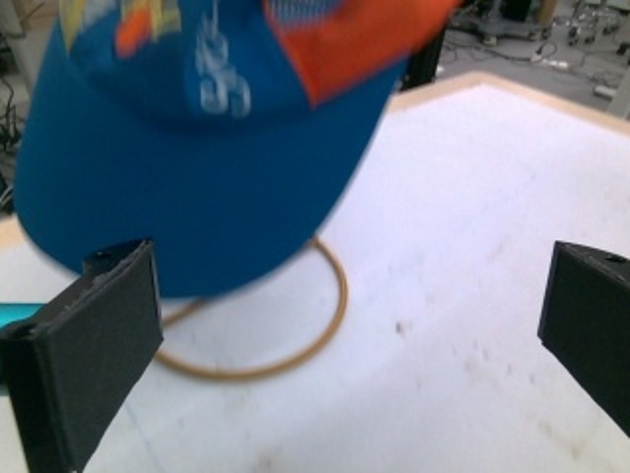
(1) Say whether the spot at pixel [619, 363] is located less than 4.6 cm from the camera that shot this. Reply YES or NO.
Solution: NO
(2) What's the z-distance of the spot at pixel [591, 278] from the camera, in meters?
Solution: approximately 0.083 m
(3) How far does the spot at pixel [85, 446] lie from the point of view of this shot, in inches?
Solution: approximately 2.6 in
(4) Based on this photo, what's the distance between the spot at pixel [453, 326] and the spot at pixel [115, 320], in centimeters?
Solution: approximately 27.1 cm
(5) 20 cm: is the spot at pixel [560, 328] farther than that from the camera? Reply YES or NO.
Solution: NO
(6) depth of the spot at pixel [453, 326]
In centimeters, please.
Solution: approximately 30.7 cm
